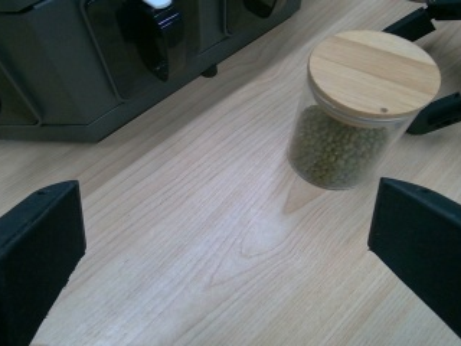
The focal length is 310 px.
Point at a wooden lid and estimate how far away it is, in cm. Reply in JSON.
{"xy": [373, 72], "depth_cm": 16.3}
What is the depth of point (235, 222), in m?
0.207
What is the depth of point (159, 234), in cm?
20.6
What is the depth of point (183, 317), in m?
0.178
